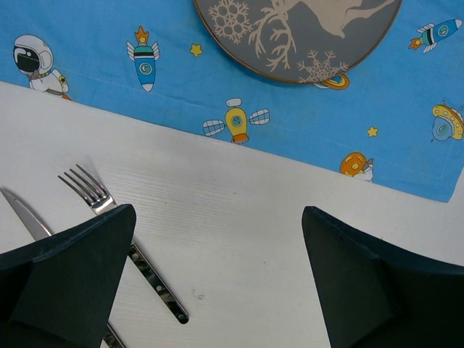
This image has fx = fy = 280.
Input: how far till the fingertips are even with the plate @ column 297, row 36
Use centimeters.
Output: The plate @ column 297, row 36 is 20.2 cm ahead.
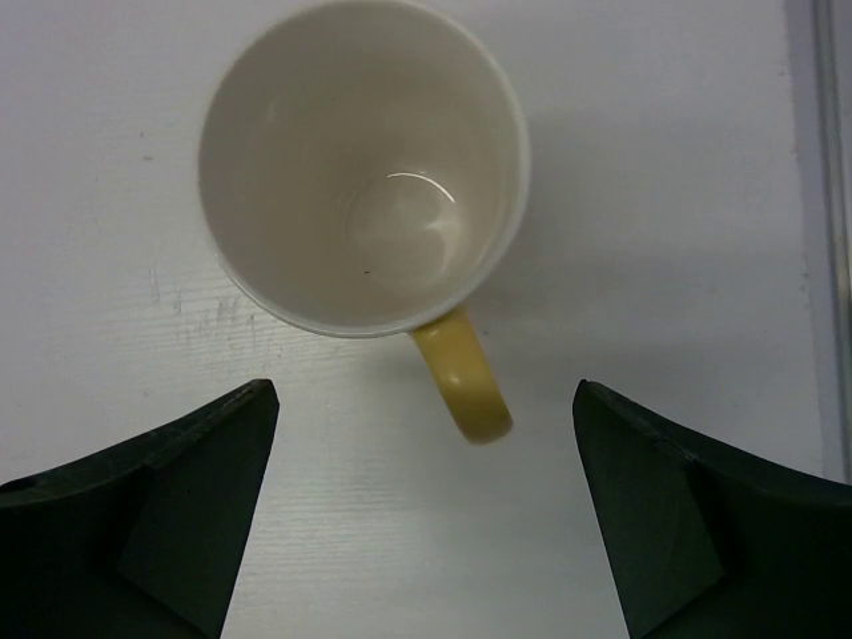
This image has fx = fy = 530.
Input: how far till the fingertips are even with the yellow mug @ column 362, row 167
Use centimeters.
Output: The yellow mug @ column 362, row 167 is 8.8 cm ahead.
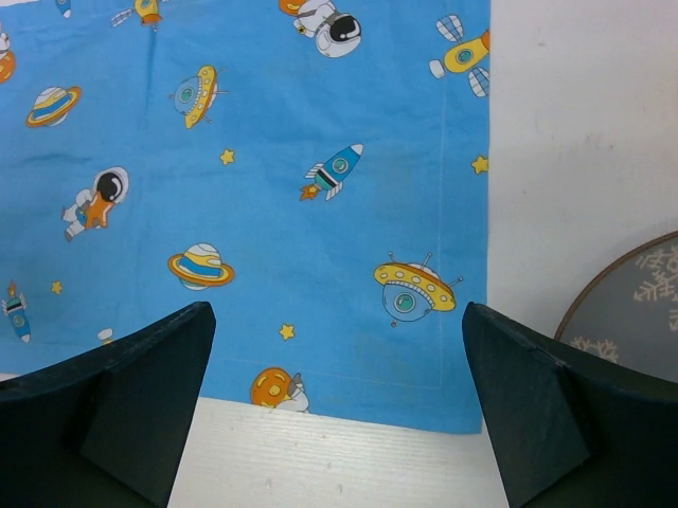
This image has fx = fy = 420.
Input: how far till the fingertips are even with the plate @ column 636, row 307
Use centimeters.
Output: The plate @ column 636, row 307 is 5.1 cm ahead.
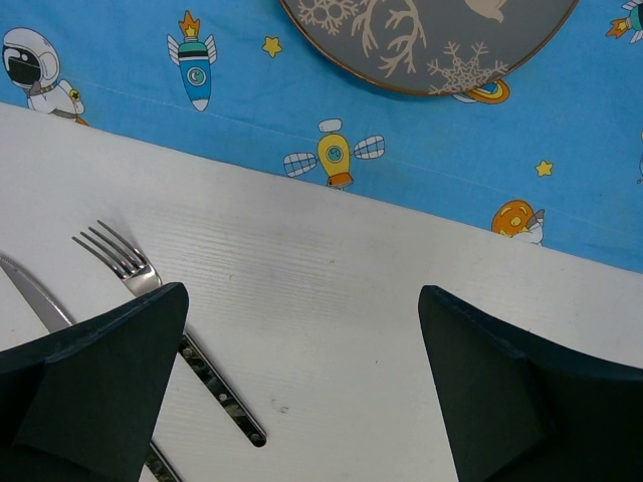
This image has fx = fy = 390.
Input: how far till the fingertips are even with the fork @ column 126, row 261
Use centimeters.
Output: The fork @ column 126, row 261 is 8.4 cm ahead.
